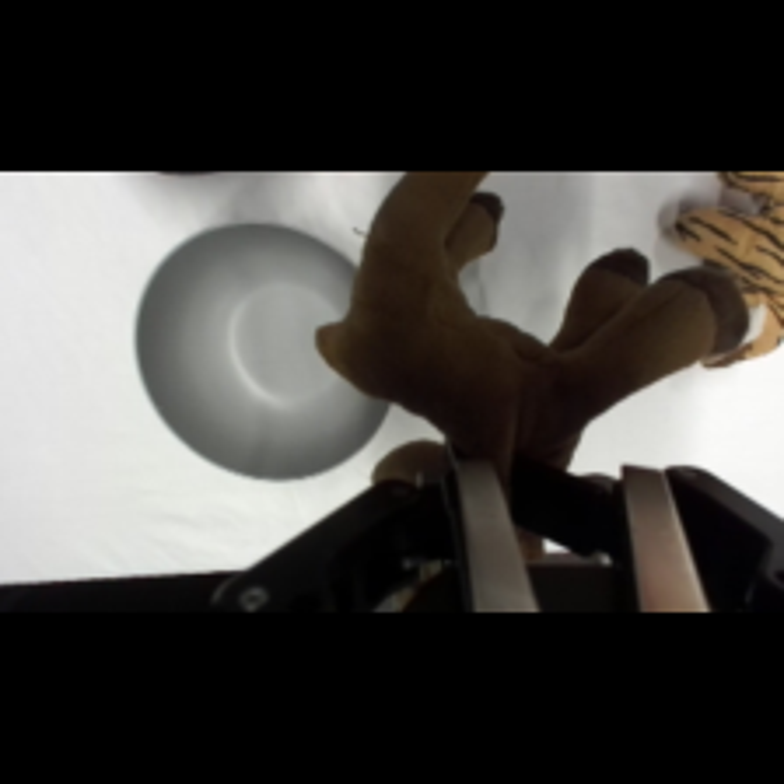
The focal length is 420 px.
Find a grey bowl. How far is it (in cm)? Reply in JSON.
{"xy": [229, 362], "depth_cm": 32.8}
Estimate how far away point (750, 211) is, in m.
0.27
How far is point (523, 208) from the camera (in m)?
0.29
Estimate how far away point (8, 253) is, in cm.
32.1
